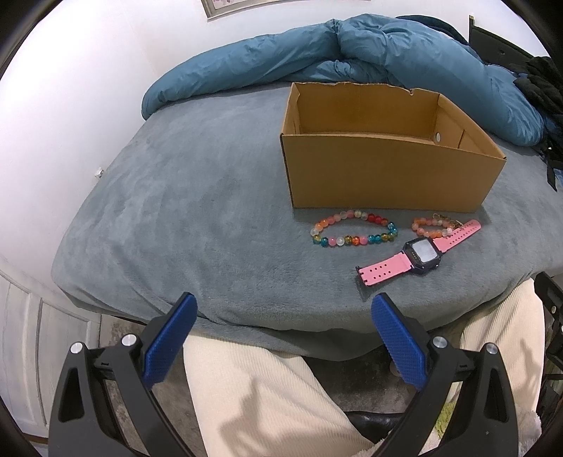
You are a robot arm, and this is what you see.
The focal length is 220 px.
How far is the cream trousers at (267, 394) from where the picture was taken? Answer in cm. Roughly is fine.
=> 19 centimetres
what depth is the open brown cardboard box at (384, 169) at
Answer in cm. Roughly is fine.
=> 21 centimetres
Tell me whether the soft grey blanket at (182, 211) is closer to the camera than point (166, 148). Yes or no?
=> yes
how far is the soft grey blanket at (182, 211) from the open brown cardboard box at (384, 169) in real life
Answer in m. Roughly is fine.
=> 0.29 metres
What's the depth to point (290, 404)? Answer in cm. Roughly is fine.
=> 18 centimetres
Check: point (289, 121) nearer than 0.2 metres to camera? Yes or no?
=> no
